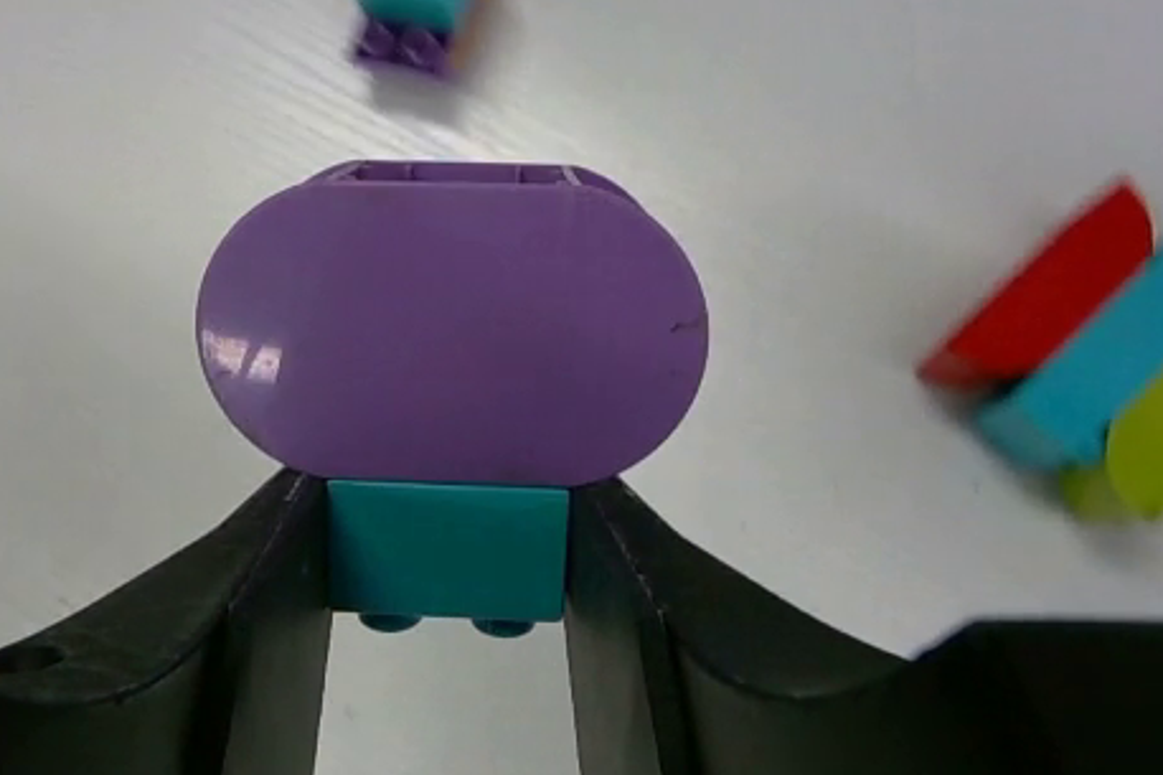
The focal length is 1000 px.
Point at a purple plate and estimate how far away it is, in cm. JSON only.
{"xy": [412, 323], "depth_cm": 11.9}
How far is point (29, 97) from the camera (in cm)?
34.3
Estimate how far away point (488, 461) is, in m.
0.124
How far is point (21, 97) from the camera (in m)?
0.343
